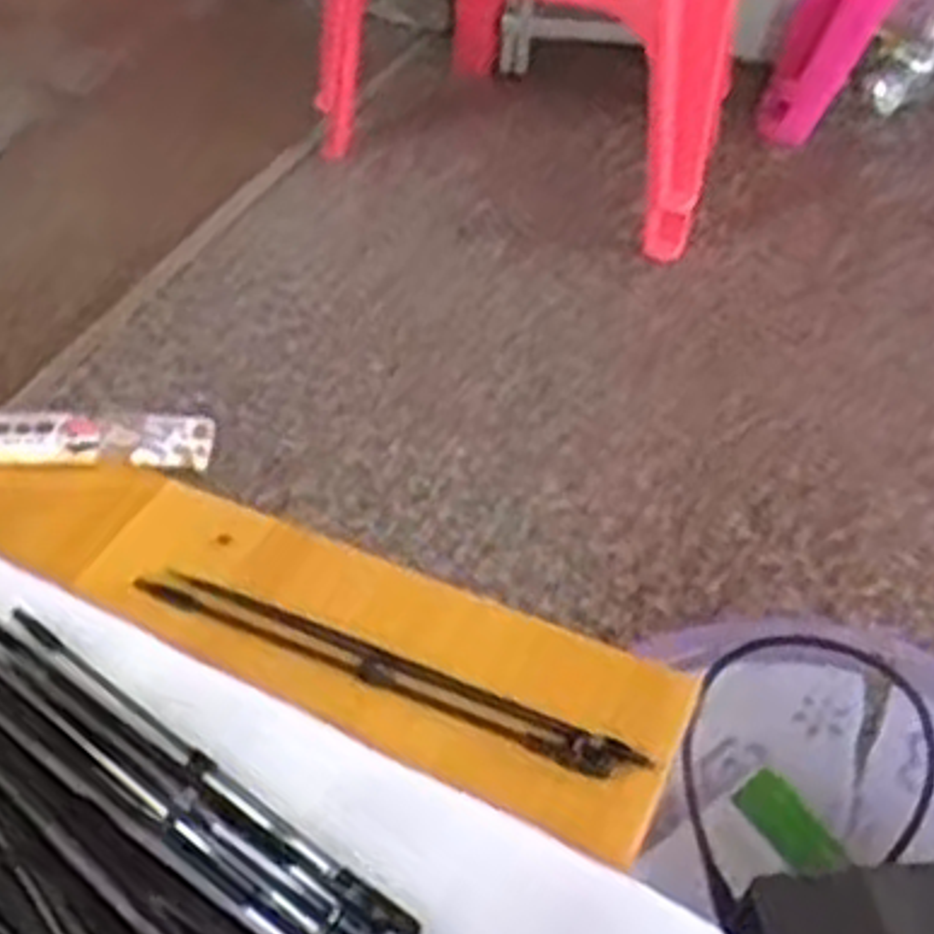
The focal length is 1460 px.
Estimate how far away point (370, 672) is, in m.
0.49
